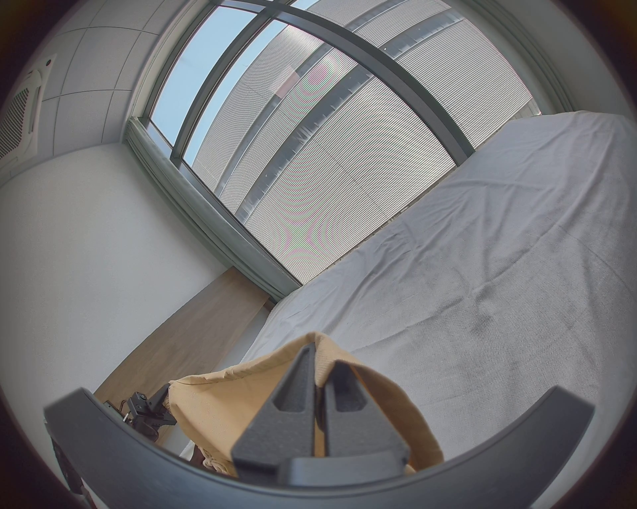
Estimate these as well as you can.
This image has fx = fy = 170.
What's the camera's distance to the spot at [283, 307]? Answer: Roughly 110.3 centimeters
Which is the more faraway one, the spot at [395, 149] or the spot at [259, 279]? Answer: The spot at [259, 279]
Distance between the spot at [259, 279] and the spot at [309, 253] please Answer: Roughly 42.4 centimeters
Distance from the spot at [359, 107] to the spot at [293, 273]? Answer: Roughly 118.4 centimeters
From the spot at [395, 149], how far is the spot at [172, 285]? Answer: Roughly 159.2 centimeters
